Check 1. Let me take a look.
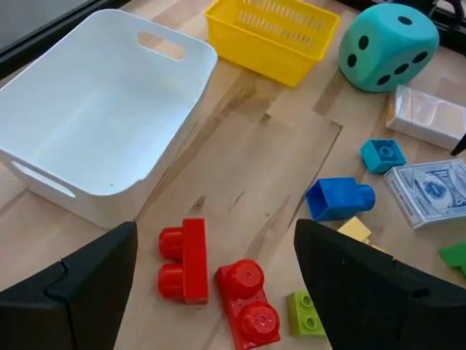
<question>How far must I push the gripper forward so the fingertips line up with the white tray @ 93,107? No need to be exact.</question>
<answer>Looks like 26 cm.</answer>
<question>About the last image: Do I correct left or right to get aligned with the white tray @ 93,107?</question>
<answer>left</answer>
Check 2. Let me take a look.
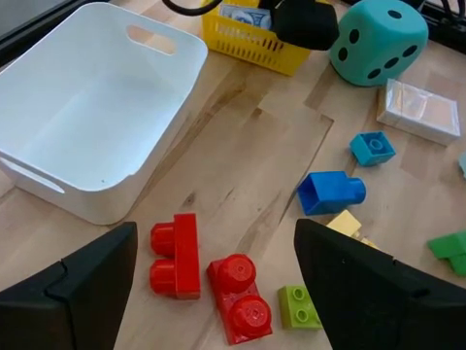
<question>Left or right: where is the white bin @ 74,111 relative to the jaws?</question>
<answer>Easy: left.</answer>
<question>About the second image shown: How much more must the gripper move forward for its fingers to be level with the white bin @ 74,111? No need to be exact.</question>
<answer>25 cm or so.</answer>
